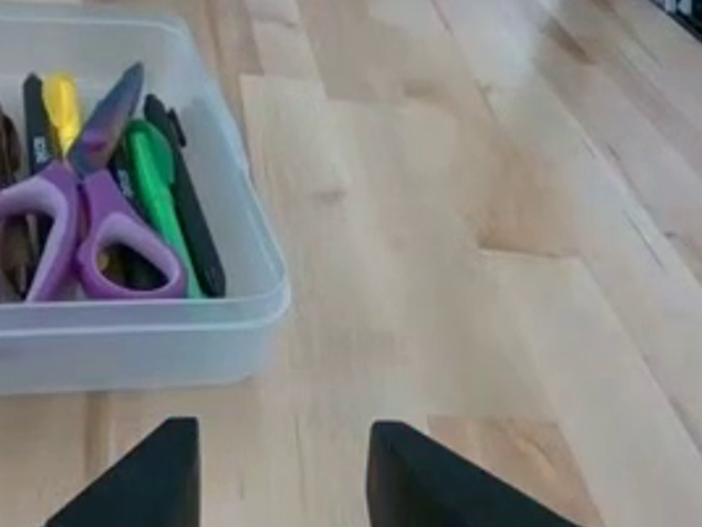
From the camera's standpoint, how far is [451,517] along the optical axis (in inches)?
3.13

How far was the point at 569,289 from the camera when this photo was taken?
1.132ft

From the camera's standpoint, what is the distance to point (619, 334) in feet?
1.070

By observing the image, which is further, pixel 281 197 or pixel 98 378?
pixel 281 197

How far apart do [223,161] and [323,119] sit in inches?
4.94

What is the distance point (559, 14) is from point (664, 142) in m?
0.179

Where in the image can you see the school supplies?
(61, 218)

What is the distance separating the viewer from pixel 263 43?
1.601 feet

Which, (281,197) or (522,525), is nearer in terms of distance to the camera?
(522,525)

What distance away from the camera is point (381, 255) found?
0.344m

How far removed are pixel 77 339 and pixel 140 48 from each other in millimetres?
189

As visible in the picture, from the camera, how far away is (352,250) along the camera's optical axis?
1.127 ft

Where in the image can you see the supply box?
[43, 342]

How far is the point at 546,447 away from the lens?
275 mm

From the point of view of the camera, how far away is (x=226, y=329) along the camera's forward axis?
238 mm

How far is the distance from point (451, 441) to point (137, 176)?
0.146 meters

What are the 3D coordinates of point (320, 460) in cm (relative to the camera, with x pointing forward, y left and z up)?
(24.9, 1.0, -5.8)

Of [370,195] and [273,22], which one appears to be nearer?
[370,195]

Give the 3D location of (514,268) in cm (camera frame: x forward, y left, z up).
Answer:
(34.8, -6.2, -0.2)
